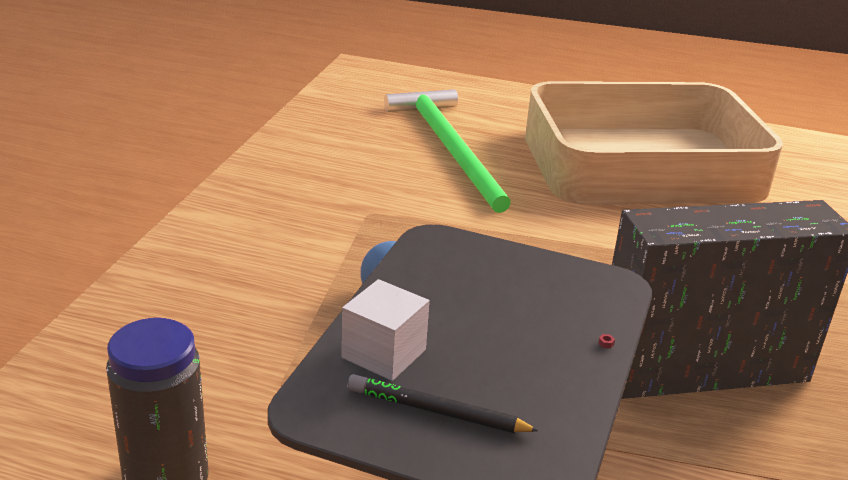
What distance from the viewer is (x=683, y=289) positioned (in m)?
0.857

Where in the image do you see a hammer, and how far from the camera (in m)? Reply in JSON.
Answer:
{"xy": [450, 139], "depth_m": 1.332}

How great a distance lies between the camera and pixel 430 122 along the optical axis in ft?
4.575

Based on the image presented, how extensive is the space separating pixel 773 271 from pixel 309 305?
46.2 cm

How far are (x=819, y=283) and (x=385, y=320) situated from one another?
474 millimetres

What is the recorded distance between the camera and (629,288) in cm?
73.5

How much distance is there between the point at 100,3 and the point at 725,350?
3588 millimetres

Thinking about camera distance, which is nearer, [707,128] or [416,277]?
[416,277]

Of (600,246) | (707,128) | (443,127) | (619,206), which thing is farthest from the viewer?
(707,128)

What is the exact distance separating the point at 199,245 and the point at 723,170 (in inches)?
26.12

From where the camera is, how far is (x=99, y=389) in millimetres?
885

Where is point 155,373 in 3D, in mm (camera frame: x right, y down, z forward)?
(-194, 97, 697)

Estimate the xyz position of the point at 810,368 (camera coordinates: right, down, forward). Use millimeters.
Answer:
(378, 126, 942)

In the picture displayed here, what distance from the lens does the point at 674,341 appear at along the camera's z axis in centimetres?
88.8

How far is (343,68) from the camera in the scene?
5.227 feet

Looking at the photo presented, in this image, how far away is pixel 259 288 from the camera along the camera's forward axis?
3.405ft

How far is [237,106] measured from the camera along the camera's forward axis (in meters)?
3.144

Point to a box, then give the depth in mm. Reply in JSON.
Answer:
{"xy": [732, 293], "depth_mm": 871}
